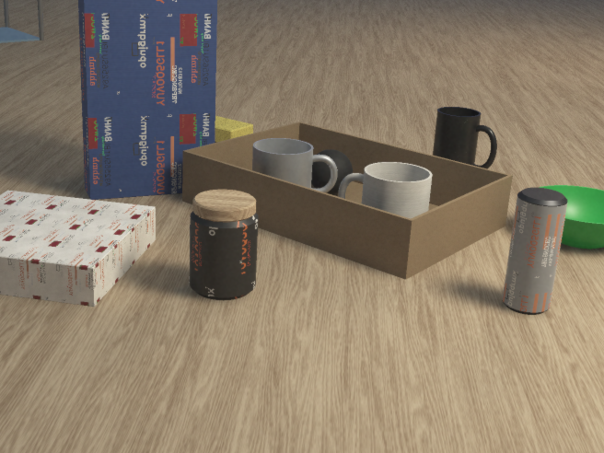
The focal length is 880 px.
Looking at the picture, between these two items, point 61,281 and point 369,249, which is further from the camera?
point 369,249

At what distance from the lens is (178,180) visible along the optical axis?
128.7 cm

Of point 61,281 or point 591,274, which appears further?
point 591,274

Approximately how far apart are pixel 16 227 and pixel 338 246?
385 mm

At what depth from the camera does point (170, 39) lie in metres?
1.210

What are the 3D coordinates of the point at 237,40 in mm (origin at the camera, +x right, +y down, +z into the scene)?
(-194, -556, 2629)

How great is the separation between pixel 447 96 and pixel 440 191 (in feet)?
2.635

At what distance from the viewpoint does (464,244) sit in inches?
45.30

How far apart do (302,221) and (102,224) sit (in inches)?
9.93

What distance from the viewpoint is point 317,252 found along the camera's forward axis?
3.649 feet

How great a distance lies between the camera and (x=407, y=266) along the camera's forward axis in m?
1.043

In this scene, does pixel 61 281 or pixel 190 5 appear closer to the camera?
pixel 61 281

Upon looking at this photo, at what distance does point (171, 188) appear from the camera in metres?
1.288

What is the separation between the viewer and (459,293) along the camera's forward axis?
1020 mm

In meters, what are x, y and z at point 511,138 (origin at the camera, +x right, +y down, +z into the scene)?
(0.406, -0.170, 1.704)

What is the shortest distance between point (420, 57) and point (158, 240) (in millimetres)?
1570

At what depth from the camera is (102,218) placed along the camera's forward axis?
105.6 centimetres
